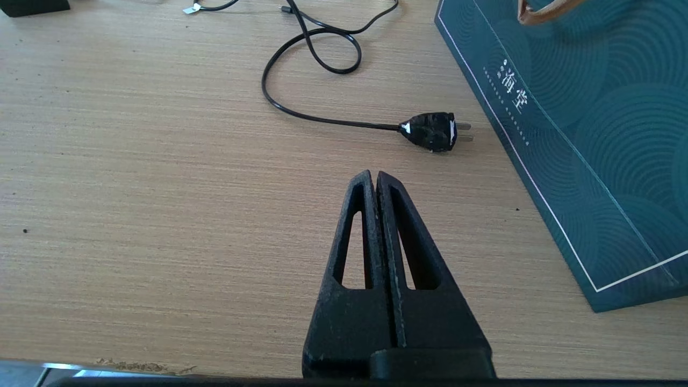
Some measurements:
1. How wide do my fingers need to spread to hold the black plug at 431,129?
3.0 centimeters
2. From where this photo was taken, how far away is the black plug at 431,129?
26.4 centimeters
